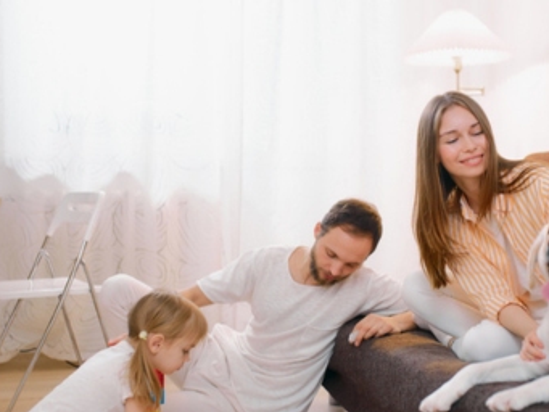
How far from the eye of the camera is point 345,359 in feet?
7.20

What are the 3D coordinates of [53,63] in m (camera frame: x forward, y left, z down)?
(3.31, 0.89, -0.58)

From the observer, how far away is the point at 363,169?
138 inches

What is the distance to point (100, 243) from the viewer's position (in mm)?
3356

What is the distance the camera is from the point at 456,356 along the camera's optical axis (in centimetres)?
191

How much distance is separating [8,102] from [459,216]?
2.03 metres

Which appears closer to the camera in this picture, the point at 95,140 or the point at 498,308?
the point at 498,308

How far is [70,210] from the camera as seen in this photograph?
10.2 feet

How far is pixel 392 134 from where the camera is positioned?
139 inches

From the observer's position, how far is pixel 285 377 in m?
2.32

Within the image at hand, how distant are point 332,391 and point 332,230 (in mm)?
534

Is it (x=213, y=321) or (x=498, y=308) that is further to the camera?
(x=213, y=321)

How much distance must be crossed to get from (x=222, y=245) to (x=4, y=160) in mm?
948

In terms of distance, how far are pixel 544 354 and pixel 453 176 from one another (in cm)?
66

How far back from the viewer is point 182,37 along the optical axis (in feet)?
11.1

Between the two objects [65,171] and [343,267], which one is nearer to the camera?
[343,267]

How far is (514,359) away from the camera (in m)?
1.59

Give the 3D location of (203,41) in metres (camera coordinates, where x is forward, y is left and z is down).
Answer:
(3.38, 0.29, -0.70)

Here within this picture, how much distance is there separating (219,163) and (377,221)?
1.36m

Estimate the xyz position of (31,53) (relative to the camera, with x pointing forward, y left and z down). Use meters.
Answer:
(3.30, 0.97, -0.61)

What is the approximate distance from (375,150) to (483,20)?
81 centimetres
